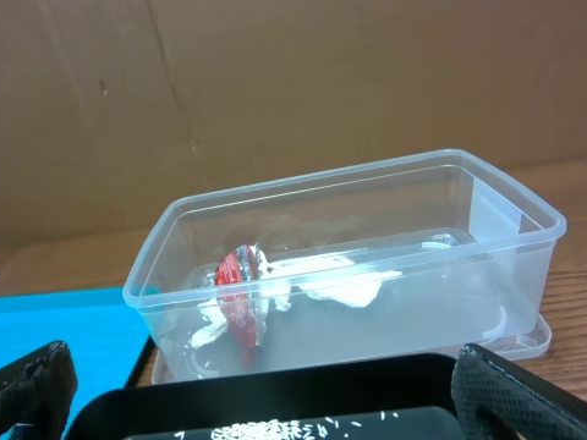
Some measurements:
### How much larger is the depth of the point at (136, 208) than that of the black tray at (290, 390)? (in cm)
36.0 centimeters

